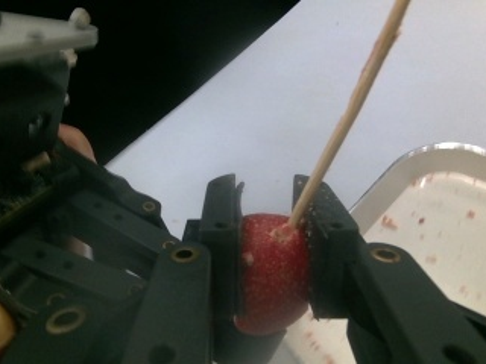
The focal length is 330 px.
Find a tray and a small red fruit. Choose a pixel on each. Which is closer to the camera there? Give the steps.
Tray: at (459, 203), depth ≈ 18.4 cm
Small red fruit: at (274, 243), depth ≈ 8.3 cm
Compare the depths: 8.3 < 18.4
Closer: small red fruit
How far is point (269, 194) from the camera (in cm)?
26.6
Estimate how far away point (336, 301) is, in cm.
7.6
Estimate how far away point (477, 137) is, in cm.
20.9
